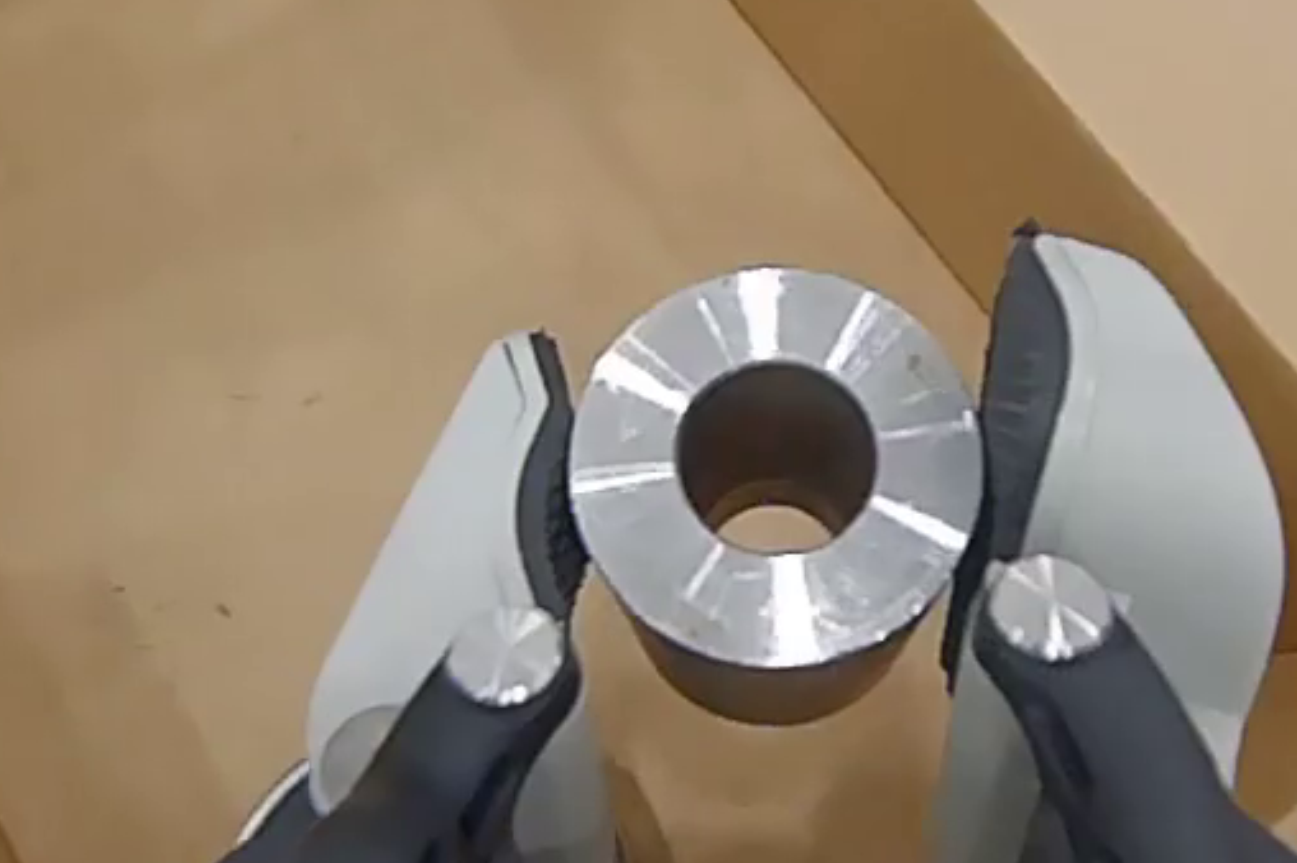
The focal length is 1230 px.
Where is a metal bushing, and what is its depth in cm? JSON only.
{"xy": [905, 450], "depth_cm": 11.5}
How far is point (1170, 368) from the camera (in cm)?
10.6
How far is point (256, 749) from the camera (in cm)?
21.4
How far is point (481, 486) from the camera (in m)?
0.11
